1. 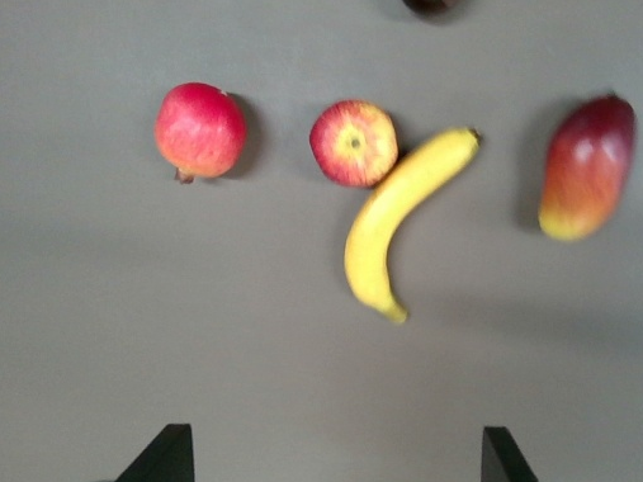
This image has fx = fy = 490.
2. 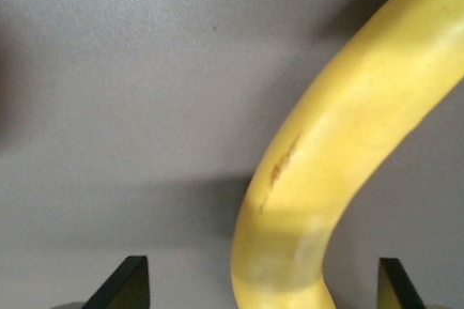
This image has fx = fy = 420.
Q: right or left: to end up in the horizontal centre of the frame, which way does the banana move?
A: left
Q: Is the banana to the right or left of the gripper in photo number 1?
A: right
